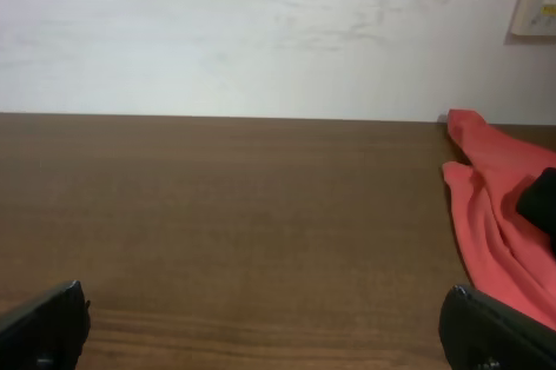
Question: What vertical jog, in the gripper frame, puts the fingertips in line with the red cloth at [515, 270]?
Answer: Down: 14.6 cm.

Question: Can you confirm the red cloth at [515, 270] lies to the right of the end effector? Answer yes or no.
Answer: Yes.

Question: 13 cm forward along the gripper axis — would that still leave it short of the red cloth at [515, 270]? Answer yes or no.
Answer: Yes.

